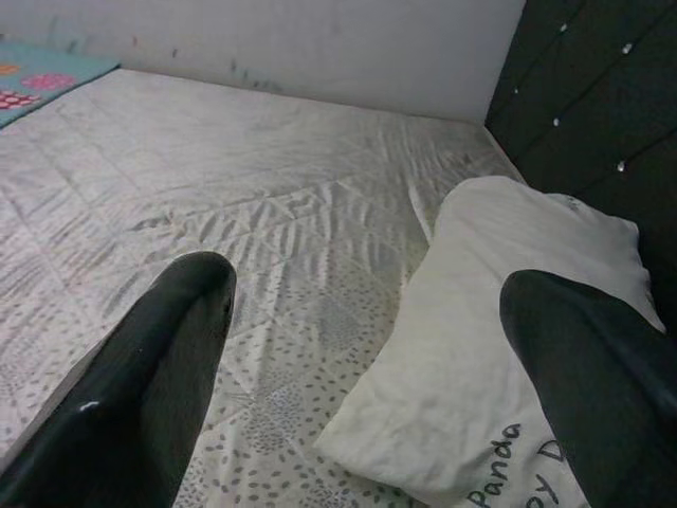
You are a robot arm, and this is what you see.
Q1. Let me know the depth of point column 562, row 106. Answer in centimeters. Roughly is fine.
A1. about 99cm

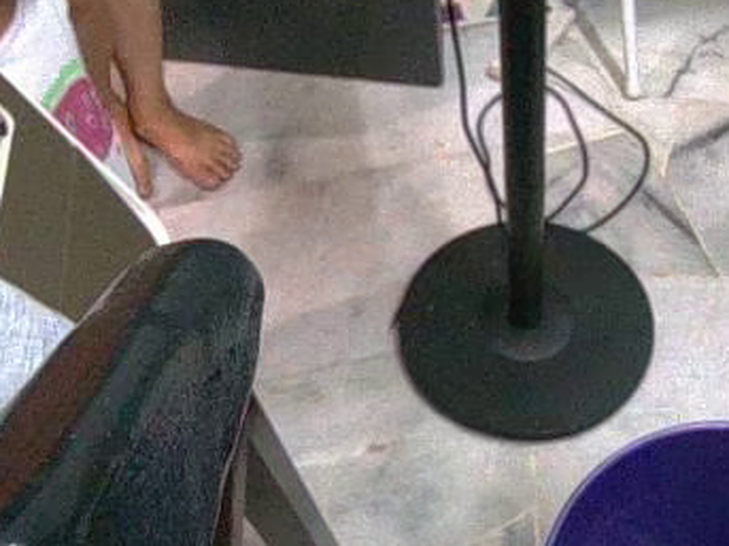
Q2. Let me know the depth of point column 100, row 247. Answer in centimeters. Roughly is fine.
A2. about 37cm

